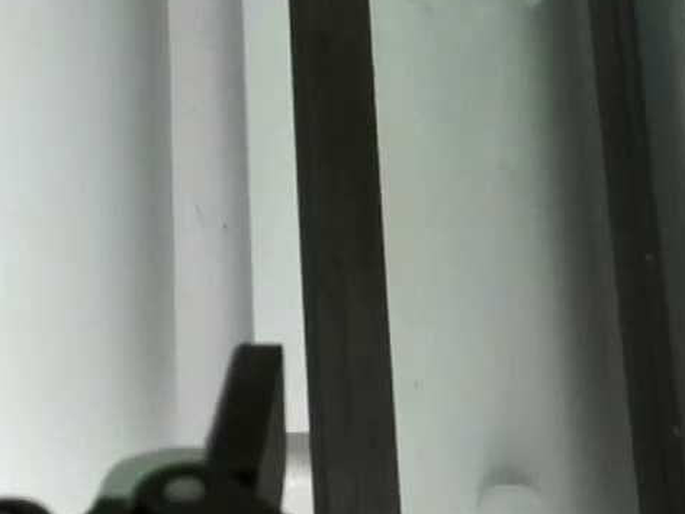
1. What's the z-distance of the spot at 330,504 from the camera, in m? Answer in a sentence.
That's 0.226 m.
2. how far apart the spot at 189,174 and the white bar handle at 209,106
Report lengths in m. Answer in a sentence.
They're about 0.018 m apart.
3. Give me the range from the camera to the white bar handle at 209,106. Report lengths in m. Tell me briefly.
Estimated at 0.265 m.
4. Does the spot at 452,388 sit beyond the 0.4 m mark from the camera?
nope
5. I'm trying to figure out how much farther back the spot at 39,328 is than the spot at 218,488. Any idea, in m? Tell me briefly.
0.144 m.
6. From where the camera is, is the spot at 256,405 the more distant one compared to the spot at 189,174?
nope
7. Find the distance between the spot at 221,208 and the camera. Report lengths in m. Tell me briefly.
Roughly 0.262 m from the viewpoint.
